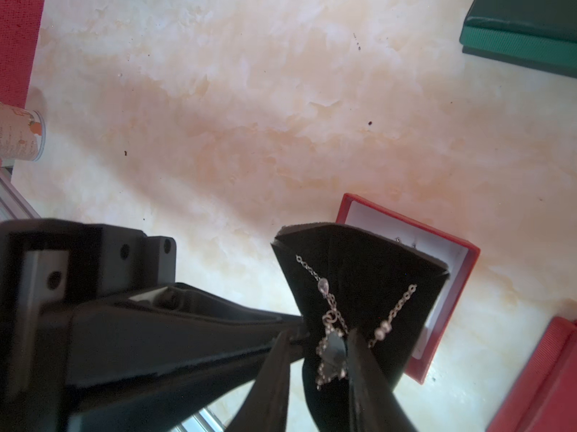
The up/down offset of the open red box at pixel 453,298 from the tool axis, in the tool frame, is 28 mm down.
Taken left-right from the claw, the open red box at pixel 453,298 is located 86 mm to the right.
